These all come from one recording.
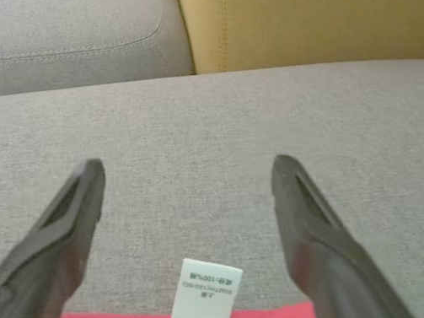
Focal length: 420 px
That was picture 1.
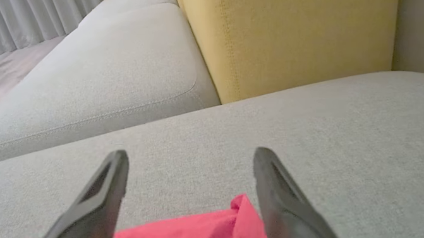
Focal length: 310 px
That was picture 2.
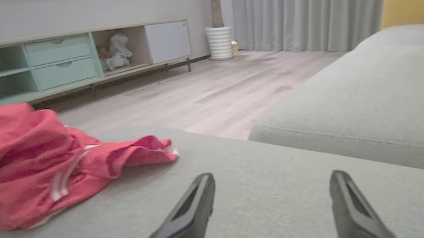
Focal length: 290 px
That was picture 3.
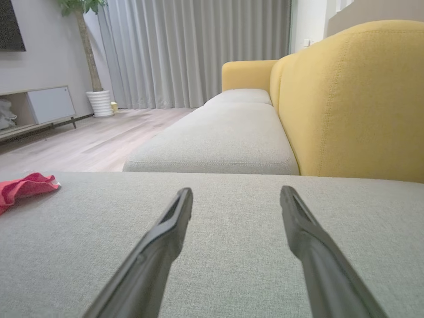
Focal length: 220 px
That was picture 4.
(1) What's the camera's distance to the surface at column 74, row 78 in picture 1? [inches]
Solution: 19.3 in
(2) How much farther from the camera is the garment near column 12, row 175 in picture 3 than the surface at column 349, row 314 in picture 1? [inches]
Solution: 9.8 in
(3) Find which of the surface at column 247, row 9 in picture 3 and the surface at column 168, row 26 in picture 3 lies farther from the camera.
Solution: The surface at column 247, row 9 in picture 3
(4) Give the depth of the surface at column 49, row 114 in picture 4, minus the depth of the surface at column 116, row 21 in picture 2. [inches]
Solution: 48.3 in
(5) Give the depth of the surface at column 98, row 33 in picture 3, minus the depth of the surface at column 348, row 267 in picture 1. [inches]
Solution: 102.5 in
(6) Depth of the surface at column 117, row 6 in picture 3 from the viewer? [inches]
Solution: 112.3 in
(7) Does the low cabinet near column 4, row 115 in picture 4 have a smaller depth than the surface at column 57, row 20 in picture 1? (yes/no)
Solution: No
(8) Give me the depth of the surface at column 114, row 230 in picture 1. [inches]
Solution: 9.1 in
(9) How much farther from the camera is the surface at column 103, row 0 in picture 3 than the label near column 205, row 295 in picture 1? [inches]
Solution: 101.0 in
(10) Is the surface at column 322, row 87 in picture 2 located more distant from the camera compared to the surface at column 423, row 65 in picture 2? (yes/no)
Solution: No
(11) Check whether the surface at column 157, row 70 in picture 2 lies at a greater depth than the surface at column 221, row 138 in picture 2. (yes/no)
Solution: Yes
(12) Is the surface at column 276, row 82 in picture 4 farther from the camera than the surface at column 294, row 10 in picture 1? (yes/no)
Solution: Yes
